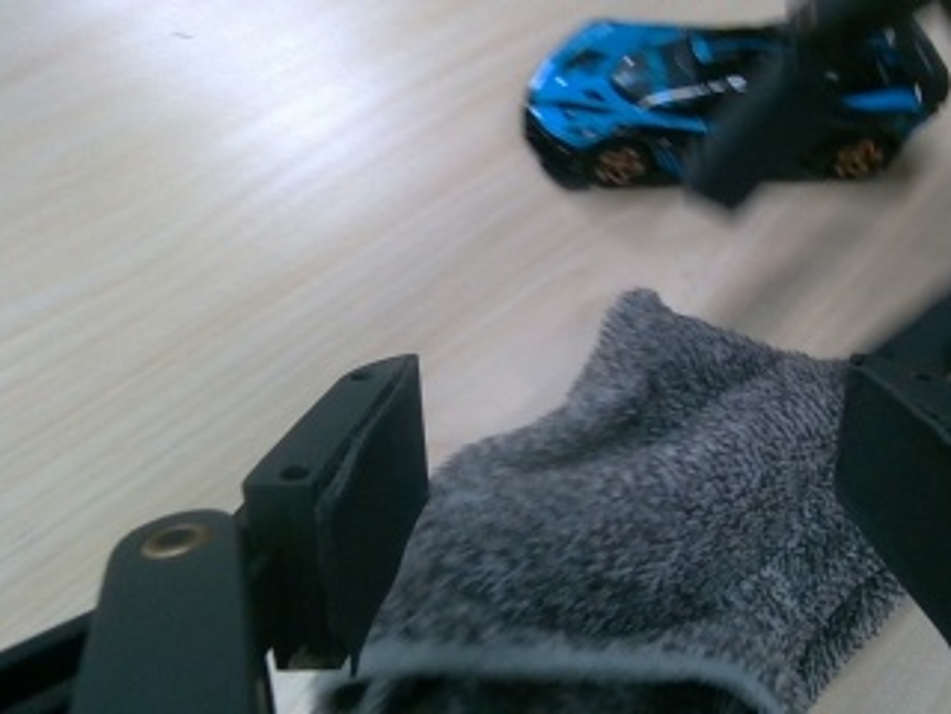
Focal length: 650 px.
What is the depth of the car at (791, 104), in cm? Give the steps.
Actual span ≈ 14.9 cm
Edge pixels: (527, 104), (943, 104)
Apparent span = 943 − 527 = 416 px
Distance from the camera = focal length × actual span / apparent span = 650 × 14.9 / 416 = 23.3 cm
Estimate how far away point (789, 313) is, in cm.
21.6
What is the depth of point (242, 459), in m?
0.183
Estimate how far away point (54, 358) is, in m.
0.196
